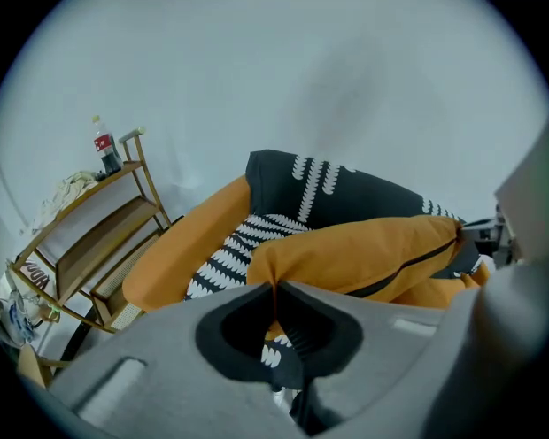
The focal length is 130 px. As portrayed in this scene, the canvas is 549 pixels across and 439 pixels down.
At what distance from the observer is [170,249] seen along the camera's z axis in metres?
0.287

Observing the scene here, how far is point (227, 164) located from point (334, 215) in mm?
591

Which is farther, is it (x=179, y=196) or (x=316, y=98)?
(x=179, y=196)

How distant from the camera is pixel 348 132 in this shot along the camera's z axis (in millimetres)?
411

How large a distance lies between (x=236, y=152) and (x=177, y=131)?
467 millimetres

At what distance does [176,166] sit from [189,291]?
82.3 cm

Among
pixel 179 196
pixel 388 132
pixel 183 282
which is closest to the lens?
pixel 183 282

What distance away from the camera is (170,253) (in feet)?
0.924

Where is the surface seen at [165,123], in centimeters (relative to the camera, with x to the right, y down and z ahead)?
(-70.6, -61.7, 60.6)

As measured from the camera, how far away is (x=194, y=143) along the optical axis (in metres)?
0.657

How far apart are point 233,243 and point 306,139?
1.615 feet

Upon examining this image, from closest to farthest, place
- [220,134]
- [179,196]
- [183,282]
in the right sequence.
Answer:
[183,282] < [220,134] < [179,196]

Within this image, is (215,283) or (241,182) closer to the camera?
(215,283)

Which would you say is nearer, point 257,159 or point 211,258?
point 211,258

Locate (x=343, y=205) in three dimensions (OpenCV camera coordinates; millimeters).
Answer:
(275, -55, 501)

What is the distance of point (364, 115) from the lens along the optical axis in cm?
35.3

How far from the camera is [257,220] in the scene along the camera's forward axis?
23.36 inches

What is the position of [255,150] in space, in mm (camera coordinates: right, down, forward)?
(-89, -320, 580)

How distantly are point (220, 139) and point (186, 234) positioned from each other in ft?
1.722

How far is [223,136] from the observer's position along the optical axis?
1.913 ft

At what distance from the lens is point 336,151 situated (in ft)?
1.544

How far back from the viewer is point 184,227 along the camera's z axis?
33.9 centimetres

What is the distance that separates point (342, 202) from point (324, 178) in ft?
0.390
